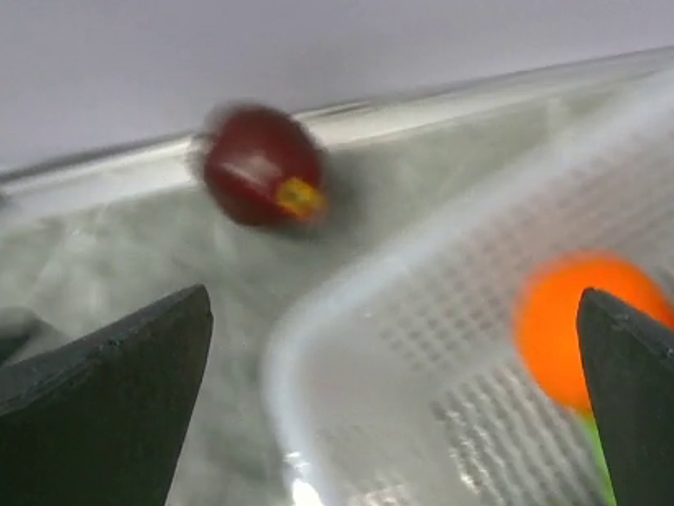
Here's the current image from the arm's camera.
What depth would a depth sensor at the camera report for the surface at (240, 87)?
A. 445 mm
B. 626 mm
C. 882 mm
D. 1243 mm
A
Is the surface at (230, 199) farther from the camera than the surface at (346, 485)?
A. Yes
B. No
A
Which is the more faraway one, the surface at (434, 273) or the surface at (73, 158)?
A. the surface at (434, 273)
B. the surface at (73, 158)
B
The surface at (544, 391) is how far from the camera?
A. 151 mm
B. 304 mm
B
How far into the scene is the surface at (81, 408), counting from the camera?
A. 100 mm
B. 66 mm
C. 229 mm
D. 151 mm
A
Please determine how far apart the surface at (346, 485) and the surface at (544, 391) are.
A. 106 mm
B. 56 mm
C. 374 mm
D. 199 mm
A
